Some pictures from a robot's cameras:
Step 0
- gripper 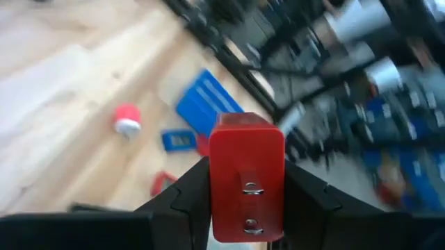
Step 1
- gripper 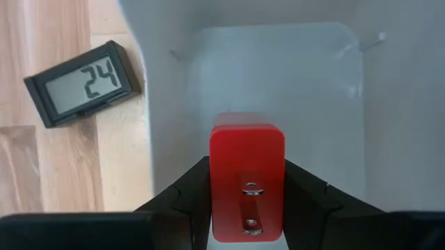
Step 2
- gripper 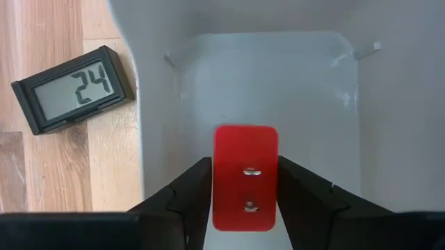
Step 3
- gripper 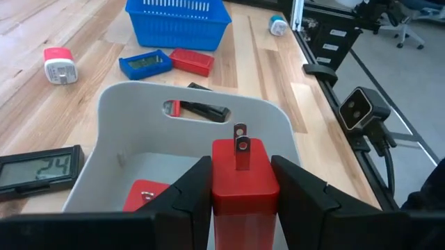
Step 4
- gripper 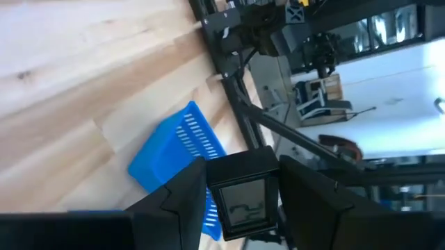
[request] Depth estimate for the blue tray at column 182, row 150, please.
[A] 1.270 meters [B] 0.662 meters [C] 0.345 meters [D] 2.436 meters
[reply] C
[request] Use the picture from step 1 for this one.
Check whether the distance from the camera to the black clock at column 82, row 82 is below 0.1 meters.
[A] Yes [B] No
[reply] B
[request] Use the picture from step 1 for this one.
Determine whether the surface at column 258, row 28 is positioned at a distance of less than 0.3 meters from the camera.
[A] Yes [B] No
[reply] A
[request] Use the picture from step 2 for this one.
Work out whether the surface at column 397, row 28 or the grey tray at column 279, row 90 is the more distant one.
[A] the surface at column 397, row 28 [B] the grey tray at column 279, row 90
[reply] B
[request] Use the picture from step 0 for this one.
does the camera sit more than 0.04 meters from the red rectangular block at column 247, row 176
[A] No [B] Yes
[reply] B
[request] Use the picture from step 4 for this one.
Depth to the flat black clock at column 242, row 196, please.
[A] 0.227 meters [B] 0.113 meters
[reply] B
